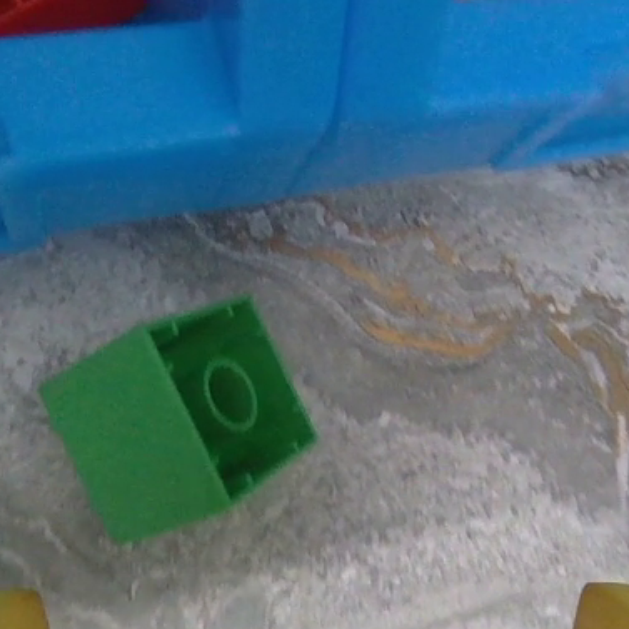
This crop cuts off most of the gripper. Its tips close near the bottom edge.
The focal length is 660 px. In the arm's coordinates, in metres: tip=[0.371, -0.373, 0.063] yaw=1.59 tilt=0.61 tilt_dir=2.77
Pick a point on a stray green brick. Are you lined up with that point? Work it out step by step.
Stray green brick: pixel (184, 411)
Where the gripper would land, going straight down: (256, 574)
Gap right in the picture ≈ -0.017 m
Gap up in the picture ≈ 0.031 m
Picture right, in the arm's axes = (cos(yaw), sin(yaw)) = (cos(1.59), sin(1.59)) = (-0.019, 1.000)
Picture up, in the arm's axes = (-sin(yaw), cos(yaw)) = (-1.000, -0.019)
Move = gap right × picture right + gap up × picture up = -0.017 × (-0.019, 1.000) + 0.031 × (-1.000, -0.019) = (-0.031, -0.018) m
Goal = tip + move = (0.371, -0.373) + (-0.031, -0.018) = (0.340, -0.391) m
Distance to move = √((-0.031)² + (-0.018)²) = 0.036 m
Lined up (within 0.02 m)? 0.036 ≥ 0.02, so no
